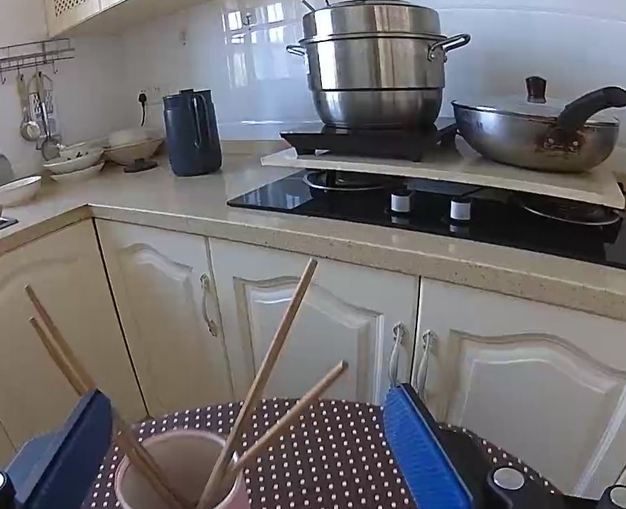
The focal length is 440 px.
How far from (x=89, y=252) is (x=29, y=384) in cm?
37.6

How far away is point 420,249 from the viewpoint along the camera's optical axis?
0.60 metres

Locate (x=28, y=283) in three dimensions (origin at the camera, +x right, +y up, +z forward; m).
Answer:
(-0.654, -0.061, 0.861)

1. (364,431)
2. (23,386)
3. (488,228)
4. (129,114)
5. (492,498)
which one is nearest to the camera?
(492,498)

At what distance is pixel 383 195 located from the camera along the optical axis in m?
0.81

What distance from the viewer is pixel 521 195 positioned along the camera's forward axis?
2.493 feet

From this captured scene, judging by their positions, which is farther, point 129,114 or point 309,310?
point 129,114

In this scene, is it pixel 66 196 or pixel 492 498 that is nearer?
pixel 492 498

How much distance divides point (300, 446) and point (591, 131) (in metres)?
0.60

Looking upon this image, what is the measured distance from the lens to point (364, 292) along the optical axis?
665 millimetres

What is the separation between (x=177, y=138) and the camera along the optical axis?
1.10 metres

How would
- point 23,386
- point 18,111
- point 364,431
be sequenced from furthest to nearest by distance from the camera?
point 18,111
point 23,386
point 364,431

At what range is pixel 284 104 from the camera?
4.247 ft

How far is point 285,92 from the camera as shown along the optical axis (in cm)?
127.6

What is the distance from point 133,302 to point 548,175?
3.190ft

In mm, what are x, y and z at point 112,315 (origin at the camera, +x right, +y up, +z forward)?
(-539, -165, 1093)

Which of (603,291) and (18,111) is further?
(18,111)

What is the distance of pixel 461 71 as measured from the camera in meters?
0.98

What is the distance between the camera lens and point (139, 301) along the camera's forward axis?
3.372 ft

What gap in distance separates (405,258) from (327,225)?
0.15 m

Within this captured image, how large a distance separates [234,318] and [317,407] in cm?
44.4

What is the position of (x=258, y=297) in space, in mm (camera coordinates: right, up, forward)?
(-99, -78, 795)

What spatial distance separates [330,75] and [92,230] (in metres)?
0.69
